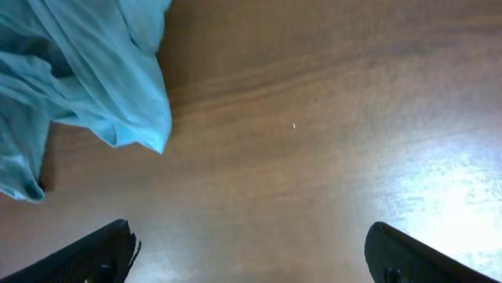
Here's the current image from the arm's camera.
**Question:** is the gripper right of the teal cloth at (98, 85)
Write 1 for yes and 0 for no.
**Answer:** 1

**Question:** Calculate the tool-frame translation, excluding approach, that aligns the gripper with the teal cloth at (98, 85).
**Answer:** The gripper should go 13.5 cm to the left and 2.2 cm up.

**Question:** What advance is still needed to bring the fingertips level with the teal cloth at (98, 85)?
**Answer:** The teal cloth at (98, 85): 15.3 cm.

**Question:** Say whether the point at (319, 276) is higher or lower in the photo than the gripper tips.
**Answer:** The point at (319, 276) is lower in the photo.

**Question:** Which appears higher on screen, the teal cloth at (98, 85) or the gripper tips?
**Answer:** The teal cloth at (98, 85) is higher in the 2D image.

